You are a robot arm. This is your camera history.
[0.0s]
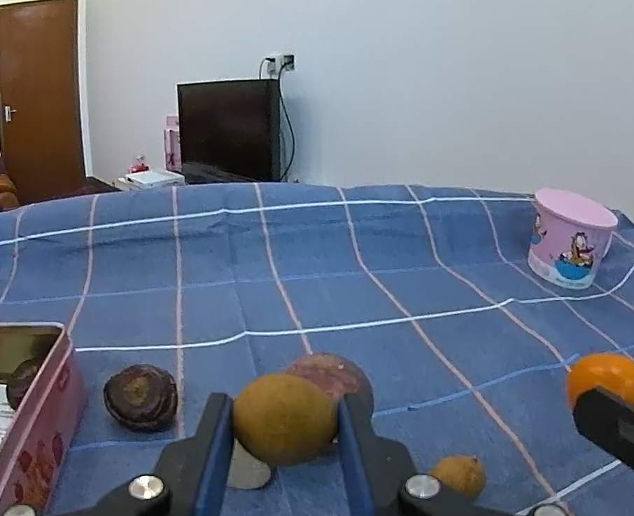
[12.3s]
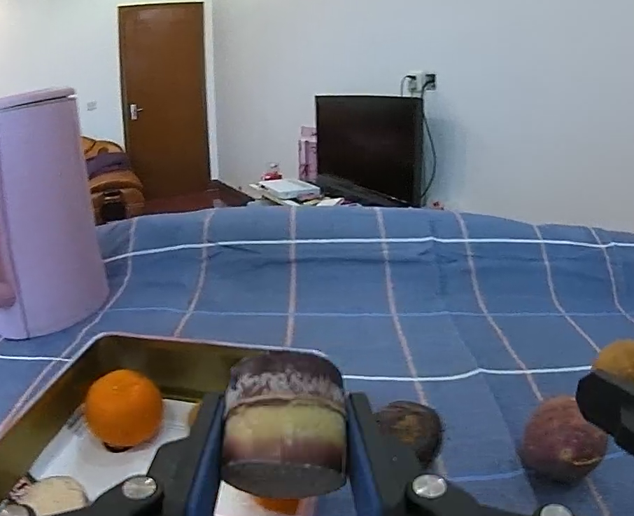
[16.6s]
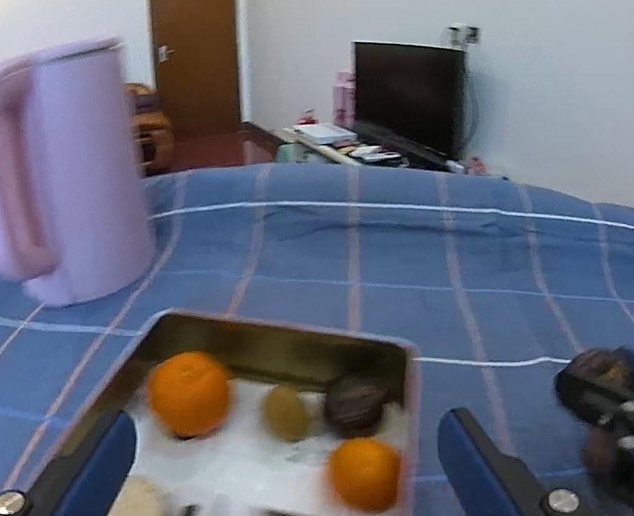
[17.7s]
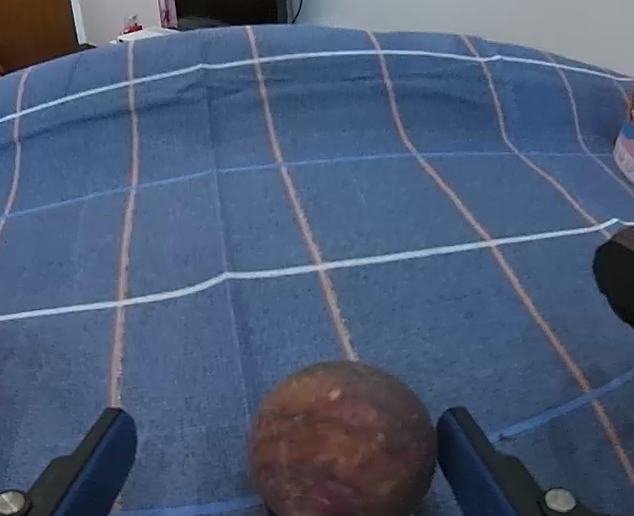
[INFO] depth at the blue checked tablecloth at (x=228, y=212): 8.5 inches
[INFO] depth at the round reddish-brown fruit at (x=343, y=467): 3.3 inches
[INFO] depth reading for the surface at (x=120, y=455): 3.6 inches
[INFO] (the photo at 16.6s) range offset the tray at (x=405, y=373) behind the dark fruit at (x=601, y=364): 1.9 inches
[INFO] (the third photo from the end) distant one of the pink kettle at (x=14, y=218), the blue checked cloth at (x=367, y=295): the blue checked cloth
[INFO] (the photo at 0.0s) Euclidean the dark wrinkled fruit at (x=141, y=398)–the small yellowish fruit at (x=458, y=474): 6.4 inches
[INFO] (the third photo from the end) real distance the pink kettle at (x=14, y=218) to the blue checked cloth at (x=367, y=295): 12.4 inches
